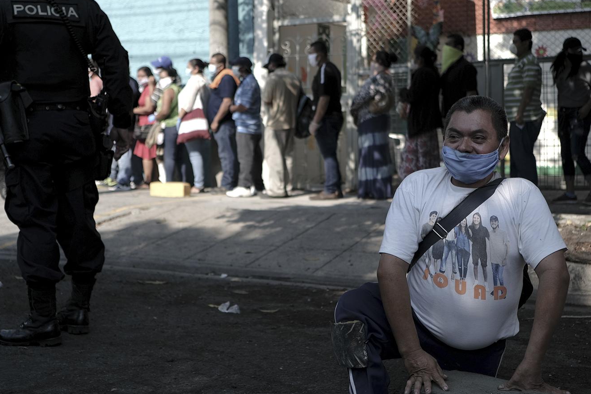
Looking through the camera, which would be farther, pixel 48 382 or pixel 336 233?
pixel 336 233

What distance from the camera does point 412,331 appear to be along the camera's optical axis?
3.09 metres

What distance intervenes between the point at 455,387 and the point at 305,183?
899cm

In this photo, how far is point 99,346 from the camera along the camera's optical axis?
4665 mm

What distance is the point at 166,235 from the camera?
8.46 m

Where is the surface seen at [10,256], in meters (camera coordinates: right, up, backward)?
(-2.49, -0.52, -7.91)

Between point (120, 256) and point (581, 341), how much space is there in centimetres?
438

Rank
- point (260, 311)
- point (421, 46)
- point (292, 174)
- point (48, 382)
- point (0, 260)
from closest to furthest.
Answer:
point (48, 382), point (260, 311), point (0, 260), point (421, 46), point (292, 174)

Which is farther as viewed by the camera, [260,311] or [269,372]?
[260,311]

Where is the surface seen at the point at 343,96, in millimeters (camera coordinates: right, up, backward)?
(619, 1296, -11456)

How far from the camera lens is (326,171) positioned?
10.4 m

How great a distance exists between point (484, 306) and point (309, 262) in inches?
167

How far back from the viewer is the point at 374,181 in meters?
10.1

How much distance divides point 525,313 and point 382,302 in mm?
2653

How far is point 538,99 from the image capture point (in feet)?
29.8

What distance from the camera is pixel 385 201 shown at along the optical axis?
9.95 meters

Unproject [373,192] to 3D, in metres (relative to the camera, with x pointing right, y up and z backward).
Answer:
(0.89, 0.05, -10.09)

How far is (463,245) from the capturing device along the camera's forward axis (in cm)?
313

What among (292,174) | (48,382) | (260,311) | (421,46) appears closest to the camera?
(48,382)

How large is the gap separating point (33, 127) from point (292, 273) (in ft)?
9.88

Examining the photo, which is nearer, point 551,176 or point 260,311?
point 260,311

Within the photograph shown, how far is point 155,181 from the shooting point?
40.1 ft
